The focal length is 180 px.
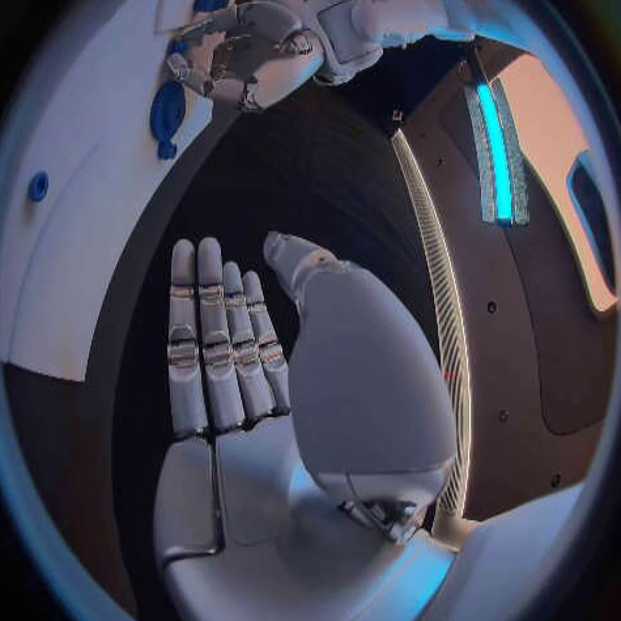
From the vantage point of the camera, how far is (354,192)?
1.107 m

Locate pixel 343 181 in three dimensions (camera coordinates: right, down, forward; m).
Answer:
(0.227, -0.708, 1.068)

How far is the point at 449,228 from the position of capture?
1327 millimetres

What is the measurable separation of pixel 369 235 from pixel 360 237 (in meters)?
0.103

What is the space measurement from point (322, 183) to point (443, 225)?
133.5 cm

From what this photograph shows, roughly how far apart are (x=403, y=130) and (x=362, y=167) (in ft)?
5.152

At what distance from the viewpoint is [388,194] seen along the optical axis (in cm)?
141.6

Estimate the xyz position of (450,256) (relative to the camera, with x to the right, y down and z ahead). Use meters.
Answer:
(1.308, -0.398, 1.314)

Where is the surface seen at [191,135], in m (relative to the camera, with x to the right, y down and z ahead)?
(-0.192, -0.229, 0.190)

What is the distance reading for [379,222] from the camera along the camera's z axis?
118.5 centimetres

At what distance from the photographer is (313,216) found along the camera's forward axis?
0.850 metres

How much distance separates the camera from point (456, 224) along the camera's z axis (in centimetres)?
124.7

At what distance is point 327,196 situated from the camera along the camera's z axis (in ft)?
3.090

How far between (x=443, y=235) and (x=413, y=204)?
53.5 centimetres

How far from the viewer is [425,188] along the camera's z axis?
5.182 feet

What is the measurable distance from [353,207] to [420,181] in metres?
1.366

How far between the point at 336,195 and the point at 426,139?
177.2 centimetres

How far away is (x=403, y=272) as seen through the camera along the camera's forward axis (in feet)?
3.951
